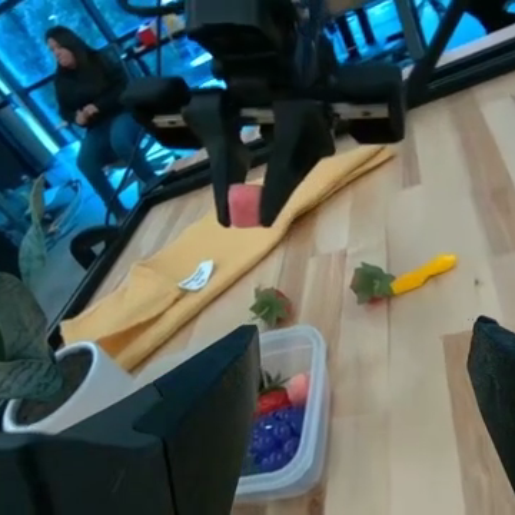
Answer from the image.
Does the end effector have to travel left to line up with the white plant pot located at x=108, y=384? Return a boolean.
true
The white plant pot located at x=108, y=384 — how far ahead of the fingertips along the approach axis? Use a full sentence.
The gripper's remaining advance to be level with the white plant pot located at x=108, y=384 is 24.0 centimetres.
